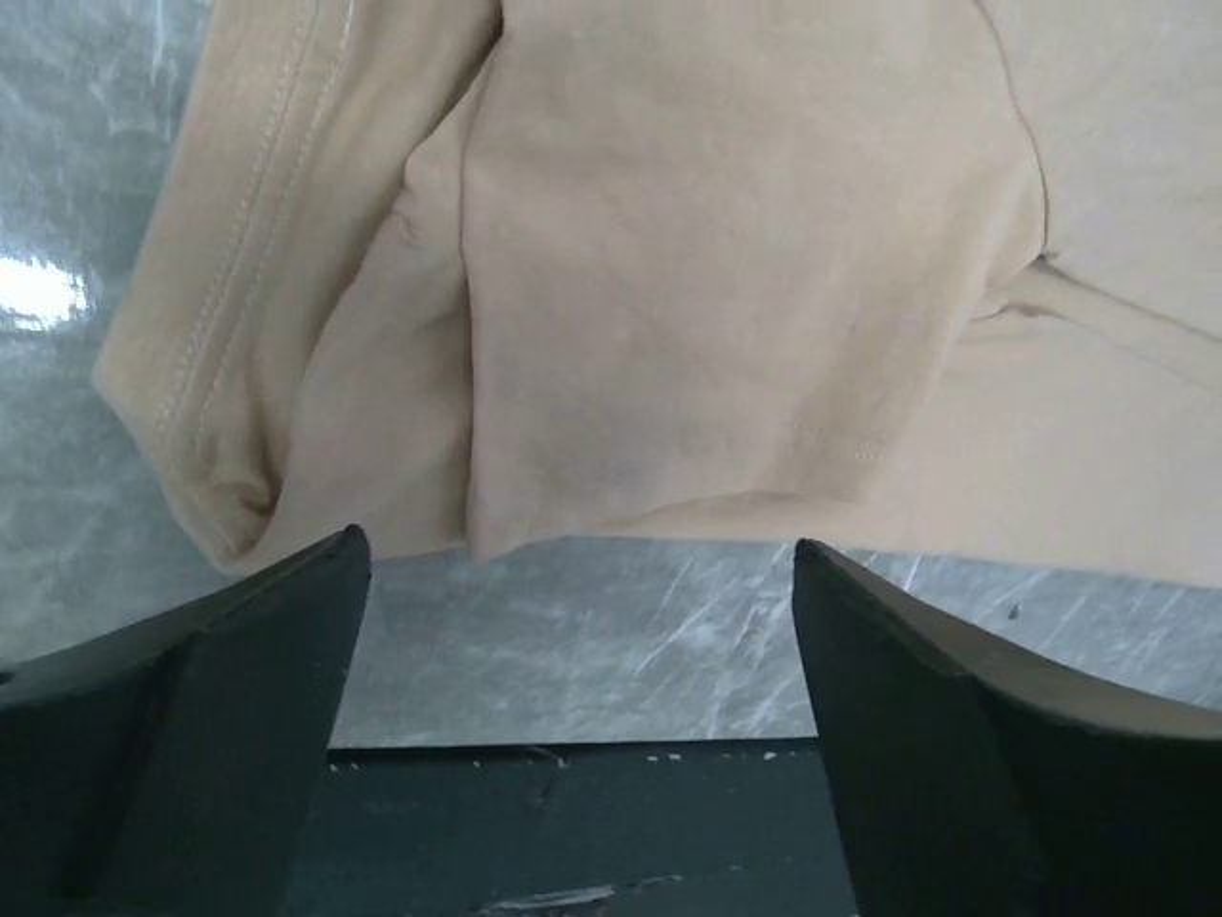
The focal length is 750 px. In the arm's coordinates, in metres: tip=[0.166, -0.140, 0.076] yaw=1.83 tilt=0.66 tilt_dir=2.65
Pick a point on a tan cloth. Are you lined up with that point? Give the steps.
Tan cloth: at (506, 276)
Spot straight below the gripper: (471, 437)
Error right in the picture ~ 0.013 m
Error up in the picture ~ 0.043 m
Picture right, in the arm's axes = (cos(yaw), sin(yaw)) = (cos(1.83), sin(1.83)) = (-0.256, 0.967)
Picture up, in the arm's axes = (-sin(yaw), cos(yaw)) = (-0.967, -0.256)
Move = error right * picture right + error up * picture up = 0.013 * (-0.256, 0.967) + 0.043 * (-0.967, -0.256) = (-0.045, 0.002) m
Goal = tip + move = (0.166, -0.140) + (-0.045, 0.002) = (0.121, -0.138) m
Distance to move = sqrt((-0.045)**2 + 0.002**2) = 0.045 m
Lined up (within 0.02 m)? 0.045 >= 0.02, so no
